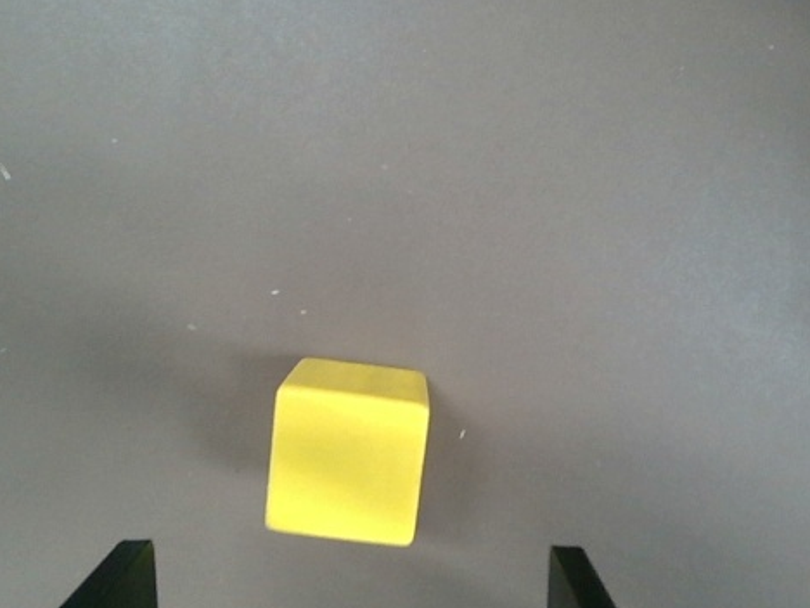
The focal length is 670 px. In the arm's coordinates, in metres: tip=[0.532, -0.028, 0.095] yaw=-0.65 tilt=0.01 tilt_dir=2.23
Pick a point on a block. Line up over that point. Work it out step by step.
Block: pixel (347, 449)
Where the gripper would land: (368, 486)
Offset right in the image ≈ -0.006 m
Offset up in the image ≈ 0.013 m
Image right, in the arm's axes = (cos(yaw), sin(yaw)) = (cos(-0.65), sin(-0.65)) = (0.796, -0.605)
Image up, in the arm's axes = (-sin(yaw), cos(yaw)) = (0.605, 0.796)
Move = offset right × image right + offset up × image up = -0.006 × (0.796, -0.605) + 0.013 × (0.605, 0.796) = (0.003, 0.014) m
Target = tip + move = (0.532, -0.028) + (0.003, 0.014) = (0.535, -0.014) m
Distance to move = √(0.003² + 0.014²) = 0.014 m
Already lined up (within 0.02 m)? 0.014 < 0.02, so yes
